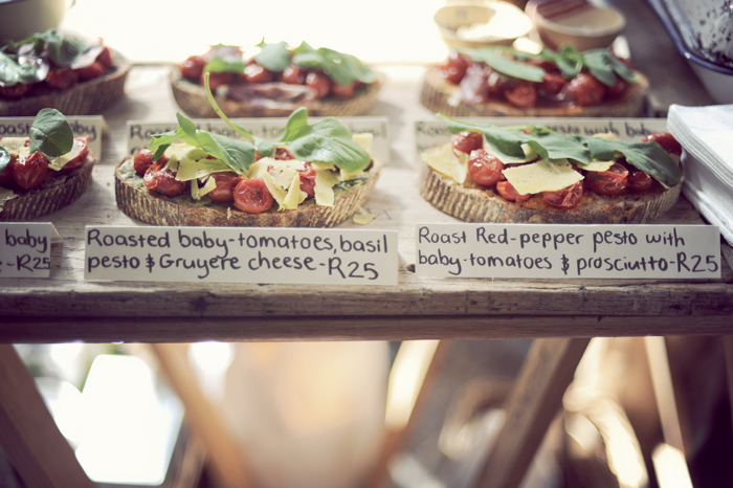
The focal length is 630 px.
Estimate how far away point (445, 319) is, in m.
0.31
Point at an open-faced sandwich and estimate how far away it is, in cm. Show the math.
Pixel: (249, 177)
Edge pixels: (115, 183), (379, 169)
Apparent size = sqrt((379 - 115)**2 + (183 - 169)**2) = 264 px
Physical size ~ 14.1 cm
Depth = focal length * physical size / apparent size = 630 * 14.1 / 264 = 33.6 cm
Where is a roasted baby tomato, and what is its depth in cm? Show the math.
Pixel: (608, 180)
Edge pixels: (586, 183), (627, 177)
Apparent size = sqrt((627 - 586)**2 + (183 - 177)**2) = 41 px
Physical size ~ 2.3 cm
Depth = focal length * physical size / apparent size = 630 * 2.3 / 41 = 35.3 cm
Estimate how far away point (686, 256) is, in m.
0.32
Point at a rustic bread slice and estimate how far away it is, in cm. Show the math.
Pixel: (229, 213)
Edge pixels: (118, 206), (357, 206)
Apparent size = 357 - 118 = 239 px
Physical size ~ 12.8 cm
Depth = focal length * physical size / apparent size = 630 * 12.8 / 239 = 33.7 cm
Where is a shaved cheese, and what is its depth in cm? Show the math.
Pixel: (542, 176)
Edge pixels: (507, 179), (580, 174)
Apparent size = sqrt((580 - 507)**2 + (179 - 174)**2) = 73 px
Physical size ~ 3.9 cm
Depth = focal length * physical size / apparent size = 630 * 3.9 / 73 = 33.7 cm
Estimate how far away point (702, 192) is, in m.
0.36
